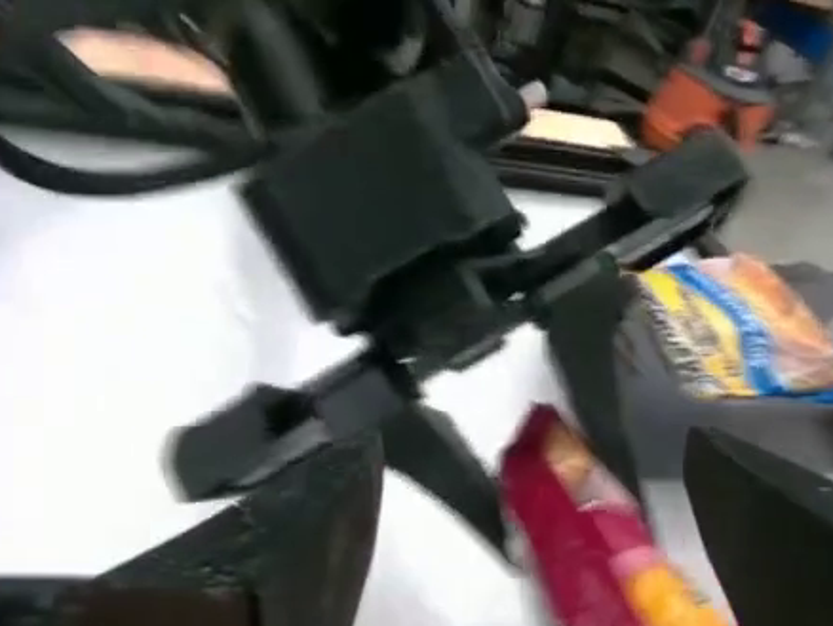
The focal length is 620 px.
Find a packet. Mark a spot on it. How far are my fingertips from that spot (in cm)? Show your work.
Where the fingertips would meet: at (532, 450), depth ≈ 10.9 cm
Packet: at (601, 560), depth ≈ 13.3 cm
Ahead = object depth − fingertip depth = 13.3 − 10.9 = 2.4 cm
Right of the fingertips ≈ 1.7 cm
Down from the fingertips ≈ 2.8 cm
Total distance = √(ahead² + right² + down²) = √(2.4² + 1.7² + 2.8²) = 4.1 cm
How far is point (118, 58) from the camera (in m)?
0.51
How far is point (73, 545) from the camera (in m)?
0.25
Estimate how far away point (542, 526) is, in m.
0.15
